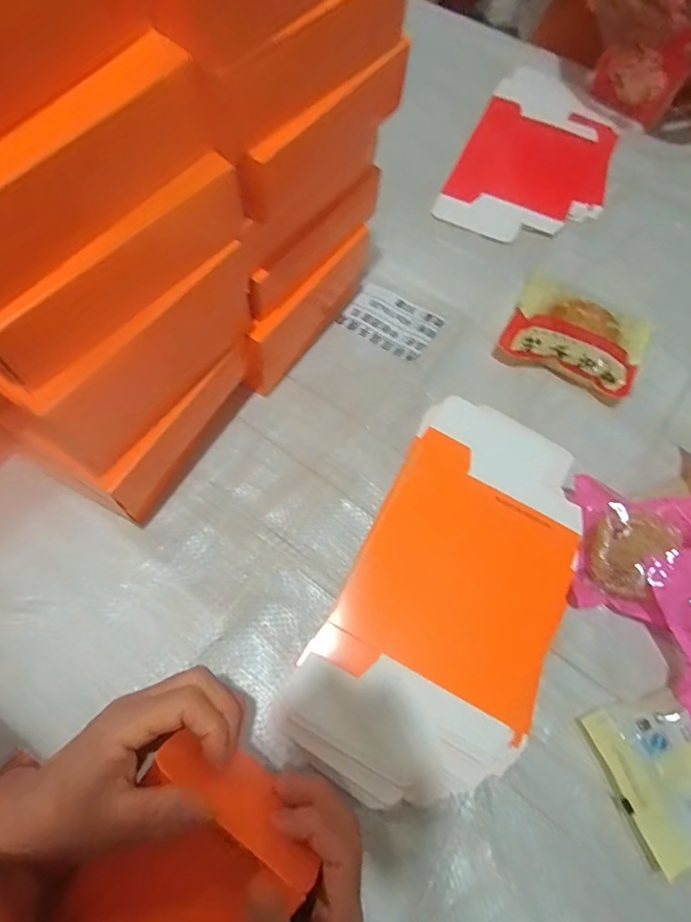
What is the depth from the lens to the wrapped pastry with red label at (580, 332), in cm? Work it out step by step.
Opposite edges: (510, 316), (639, 368)
True size across the view ≈ 13.3 cm
Size in pixels = √((639 − 510)² + (368 − 316)²) = 139 px
Focal length ≈ 520 px
Depth = focal length × true size ÷ size in pixels = 520 × 13.3 ÷ 139 = 49.8 cm
